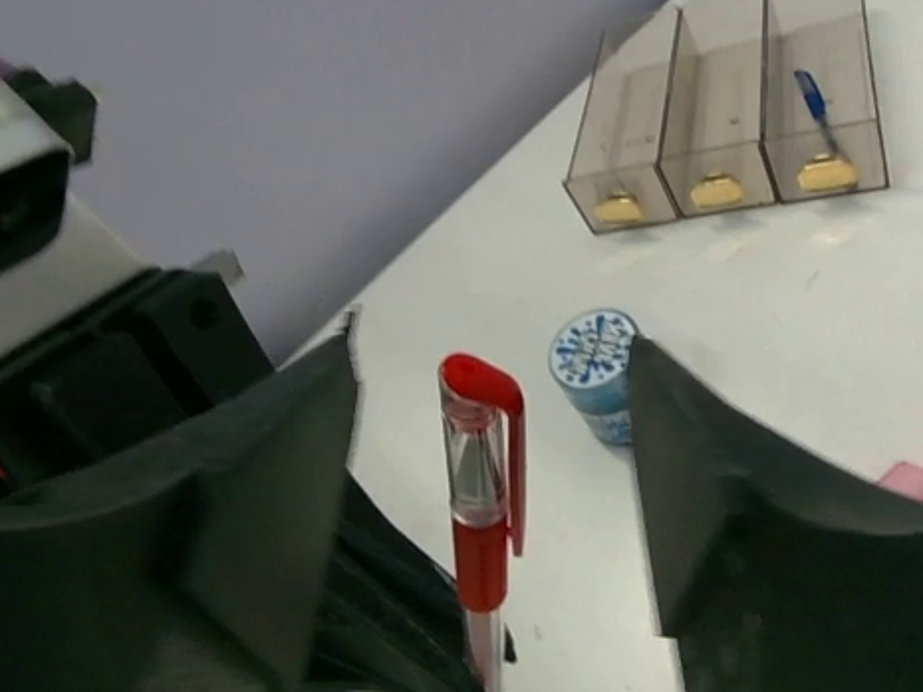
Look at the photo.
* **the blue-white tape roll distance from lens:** 19.6 inches
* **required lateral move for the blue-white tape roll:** right
